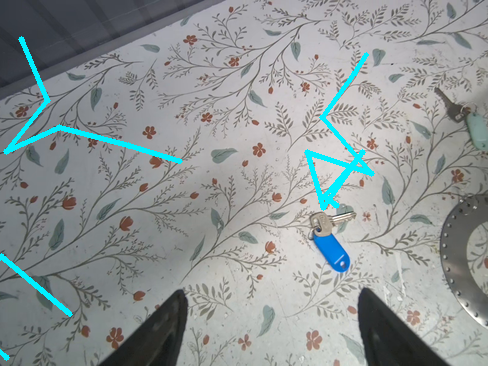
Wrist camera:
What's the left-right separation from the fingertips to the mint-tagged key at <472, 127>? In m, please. 0.261 m right
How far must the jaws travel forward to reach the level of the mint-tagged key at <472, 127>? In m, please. 0.200 m
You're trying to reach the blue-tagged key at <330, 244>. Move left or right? right
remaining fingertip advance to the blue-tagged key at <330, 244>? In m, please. 0.110 m
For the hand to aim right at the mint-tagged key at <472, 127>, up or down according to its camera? up
